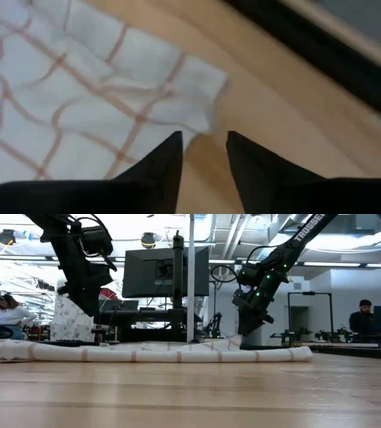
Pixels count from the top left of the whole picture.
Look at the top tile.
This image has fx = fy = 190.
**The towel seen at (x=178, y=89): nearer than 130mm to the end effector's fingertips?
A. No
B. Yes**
B

